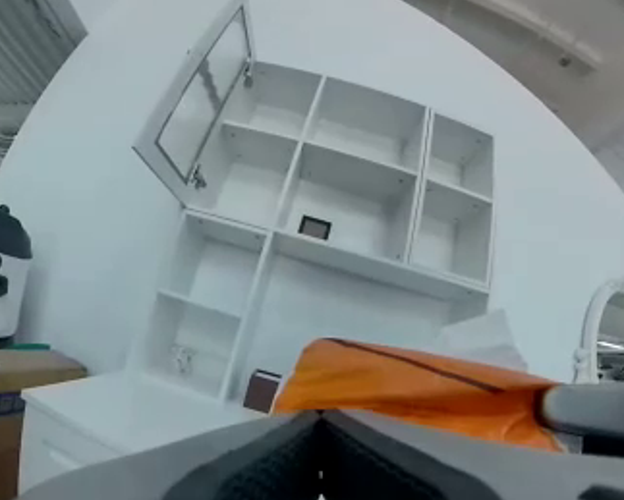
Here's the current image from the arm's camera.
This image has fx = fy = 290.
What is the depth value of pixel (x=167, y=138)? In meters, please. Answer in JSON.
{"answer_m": 0.635}
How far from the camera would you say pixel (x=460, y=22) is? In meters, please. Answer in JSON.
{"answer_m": 3.577}
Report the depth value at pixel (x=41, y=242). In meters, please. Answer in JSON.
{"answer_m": 1.005}
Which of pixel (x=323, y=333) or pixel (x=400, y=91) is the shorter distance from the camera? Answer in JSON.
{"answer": "pixel (x=323, y=333)"}
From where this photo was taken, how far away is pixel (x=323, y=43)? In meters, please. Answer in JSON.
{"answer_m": 1.372}
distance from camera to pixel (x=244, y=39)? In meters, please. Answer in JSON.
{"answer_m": 0.849}
